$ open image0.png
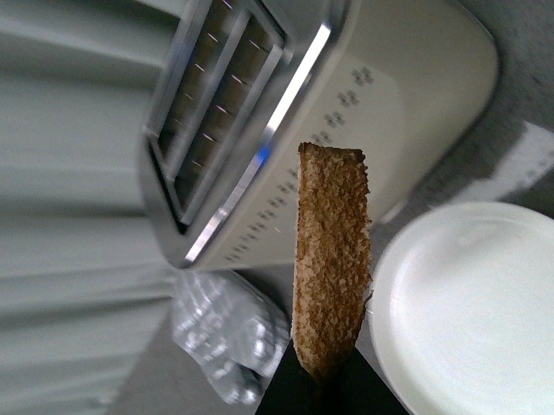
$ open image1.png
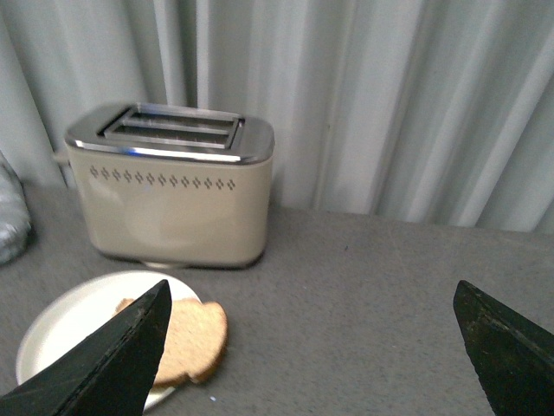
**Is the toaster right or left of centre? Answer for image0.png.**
Right.

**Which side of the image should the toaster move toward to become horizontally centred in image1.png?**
Right.

